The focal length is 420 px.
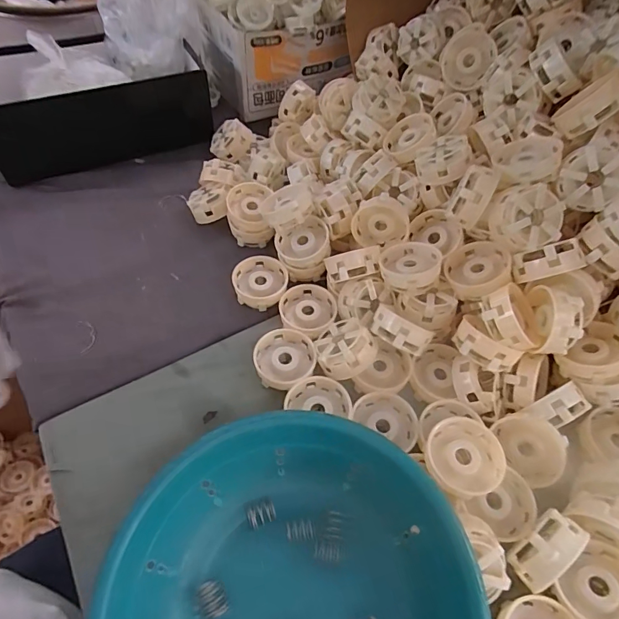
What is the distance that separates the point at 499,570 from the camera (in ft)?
1.124

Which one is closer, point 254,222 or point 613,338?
point 613,338

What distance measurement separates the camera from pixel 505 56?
0.507m

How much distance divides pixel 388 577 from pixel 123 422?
0.296 m

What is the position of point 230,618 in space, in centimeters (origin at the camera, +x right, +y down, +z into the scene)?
(-6.7, 26.1, 35.6)

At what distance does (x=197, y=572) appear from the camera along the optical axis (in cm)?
36.1

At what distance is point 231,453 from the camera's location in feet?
1.185

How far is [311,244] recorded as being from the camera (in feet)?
1.699

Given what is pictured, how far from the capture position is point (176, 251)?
1.876 ft

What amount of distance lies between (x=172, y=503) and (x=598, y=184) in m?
0.497

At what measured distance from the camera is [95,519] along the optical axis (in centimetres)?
38.2

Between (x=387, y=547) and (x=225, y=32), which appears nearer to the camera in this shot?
(x=387, y=547)

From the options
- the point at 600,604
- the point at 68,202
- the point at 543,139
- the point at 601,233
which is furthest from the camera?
the point at 68,202

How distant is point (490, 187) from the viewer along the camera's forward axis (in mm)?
419

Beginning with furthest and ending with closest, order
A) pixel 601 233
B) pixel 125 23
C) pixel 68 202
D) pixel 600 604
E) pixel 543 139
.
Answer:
pixel 125 23 → pixel 68 202 → pixel 543 139 → pixel 601 233 → pixel 600 604

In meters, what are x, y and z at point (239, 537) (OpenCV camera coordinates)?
(-0.064, 0.207, 0.382)

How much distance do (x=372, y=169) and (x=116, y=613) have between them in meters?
0.497

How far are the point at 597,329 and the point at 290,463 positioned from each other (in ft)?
1.144

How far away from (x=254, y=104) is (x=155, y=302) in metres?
0.435

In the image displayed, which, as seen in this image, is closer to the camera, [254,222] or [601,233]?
[601,233]

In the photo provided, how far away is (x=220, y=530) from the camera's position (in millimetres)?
377

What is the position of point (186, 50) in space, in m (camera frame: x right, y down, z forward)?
(-0.210, -0.442, 0.715)

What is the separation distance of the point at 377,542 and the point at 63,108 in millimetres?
690
